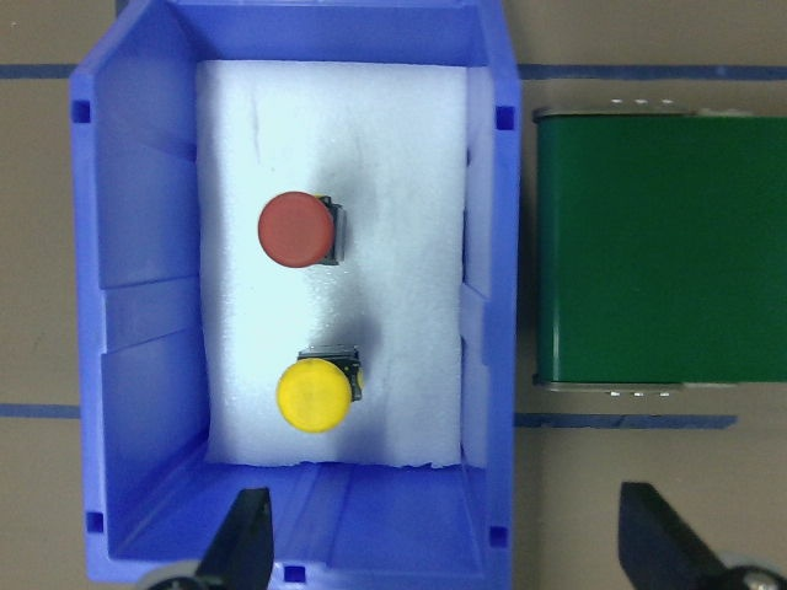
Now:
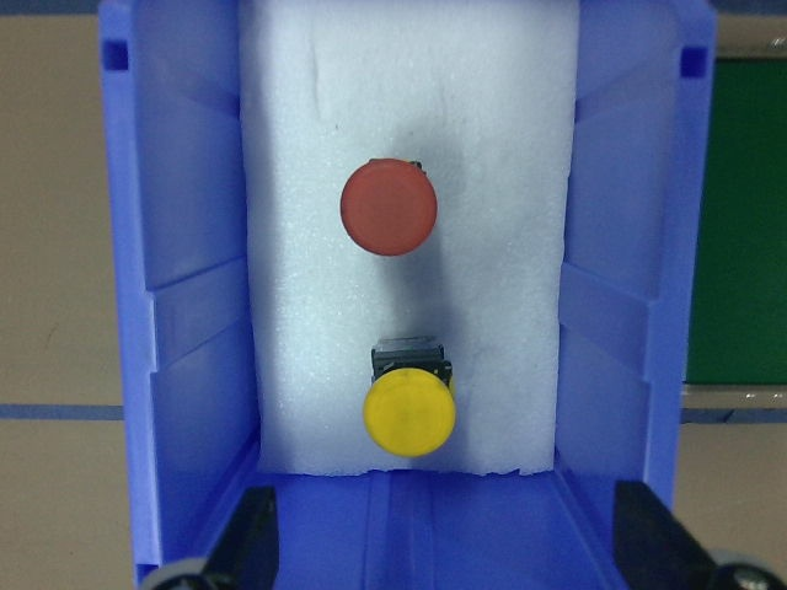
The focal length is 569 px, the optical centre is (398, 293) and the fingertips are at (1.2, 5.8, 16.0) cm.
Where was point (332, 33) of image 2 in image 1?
[269, 94]
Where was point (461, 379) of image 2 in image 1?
[378, 382]
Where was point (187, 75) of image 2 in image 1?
[147, 127]
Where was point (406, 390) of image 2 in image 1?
[310, 375]
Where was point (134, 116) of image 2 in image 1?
[94, 157]
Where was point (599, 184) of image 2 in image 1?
[477, 216]
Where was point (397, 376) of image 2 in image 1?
[303, 364]
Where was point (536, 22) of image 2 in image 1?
[432, 86]
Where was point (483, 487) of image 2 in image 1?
[400, 478]
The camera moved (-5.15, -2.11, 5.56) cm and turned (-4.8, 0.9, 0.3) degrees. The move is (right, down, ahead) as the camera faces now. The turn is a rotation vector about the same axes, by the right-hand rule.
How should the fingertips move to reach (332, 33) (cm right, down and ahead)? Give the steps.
In image 1: (269, 94)
Lens distortion: small
With the camera's turn undone = (269, 94) rotated by (4.8, -0.9, -0.3) degrees = (254, 39)
Disparity in x = 254 - 332 = -78 px
Pixels from centre = 254 - 398 = -144 px
Depth = (focal length · move right - pixels from centre · move ahead) / disparity = (569 · (-5.15) - (-144) · 5.56) / (-78) = (-2930.35 - (-800.64)) / (-78) = -2129.71 / (-78) = 27.3 cm
Right of the camera = (x - centre x) · depth / focal length = (332 - 398) · 27.3 / 569 = -3.2 cm
Down from the camera = (y - centre y) · depth / focal length = (33 - 293) · 27.3 / 569 = -12.5 cm
Offset = (right, down, depth) - fingertips = (-3.2, -12.5, 27.3) - (1.2, 5.8, 16.0) = (-4.4, -18.3, 11.3) cm
Between the fingers? no
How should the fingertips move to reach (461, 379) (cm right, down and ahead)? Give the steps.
In image 1: (378, 382)
Lens distortion: small
With the camera's turn undone = (378, 382) rotated by (4.8, -0.9, -0.3) degrees = (370, 334)
Disparity in x = 370 - 461 = -91 px
Pixels from centre = 370 - 398 = -28 px
Depth = (focal length · move right - pixels from centre · move ahead) / disparity = (569 · (-5.15) - (-28) · 5.56) / (-91) = (-2930.35 - (-155.68)) / (-91) = -2774.67 / (-91) = 30.5 cm
Right of the camera = (x - centre x) · depth / focal length = (461 - 398) · 30.5 / 569 = 3.4 cm
Down from the camera = (y - centre y) · depth / focal length = (379 - 293) · 30.5 / 569 = 4.6 cm
Offset = (right, down, depth) - fingertips = (3.4, 4.6, 30.5) - (1.2, 5.8, 16.0) = (2.2, -1.2, 14.5) cm
Between the fingers? no
